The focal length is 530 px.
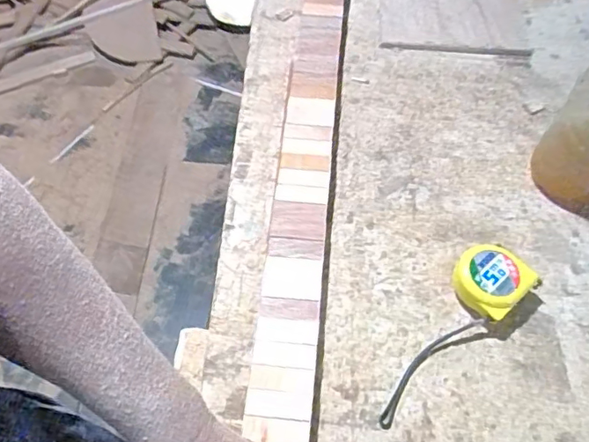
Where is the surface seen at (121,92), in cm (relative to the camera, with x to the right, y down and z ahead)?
(-58.1, -42.9, 177.7)

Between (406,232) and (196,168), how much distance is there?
1.171 m

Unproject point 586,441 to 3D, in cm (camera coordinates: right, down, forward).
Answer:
(25.3, 19.1, 46.0)

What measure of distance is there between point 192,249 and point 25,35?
3.439 feet

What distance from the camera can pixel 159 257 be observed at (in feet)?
4.857

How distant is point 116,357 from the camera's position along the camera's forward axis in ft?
1.127

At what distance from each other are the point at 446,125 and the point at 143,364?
46.7cm

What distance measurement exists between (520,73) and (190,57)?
1429 millimetres

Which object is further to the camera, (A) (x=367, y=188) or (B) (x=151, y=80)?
(B) (x=151, y=80)

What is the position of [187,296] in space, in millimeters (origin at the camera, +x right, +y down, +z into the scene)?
(-289, 202, 1425)

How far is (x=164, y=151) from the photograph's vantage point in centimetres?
166.0

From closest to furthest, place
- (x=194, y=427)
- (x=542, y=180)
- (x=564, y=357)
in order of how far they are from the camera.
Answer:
(x=194, y=427) < (x=564, y=357) < (x=542, y=180)

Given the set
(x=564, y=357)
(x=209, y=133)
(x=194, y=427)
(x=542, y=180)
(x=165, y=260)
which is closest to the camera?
(x=194, y=427)

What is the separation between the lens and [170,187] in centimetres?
160.0

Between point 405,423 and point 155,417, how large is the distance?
0.229m

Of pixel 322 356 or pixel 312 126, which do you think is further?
pixel 312 126

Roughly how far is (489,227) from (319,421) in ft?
0.902

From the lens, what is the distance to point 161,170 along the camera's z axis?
1.620 m

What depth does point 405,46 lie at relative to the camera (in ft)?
2.391

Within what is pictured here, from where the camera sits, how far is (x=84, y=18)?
1859 millimetres

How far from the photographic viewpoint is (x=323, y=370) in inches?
19.46

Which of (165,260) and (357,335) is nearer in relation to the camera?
(357,335)

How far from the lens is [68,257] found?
33.6 centimetres
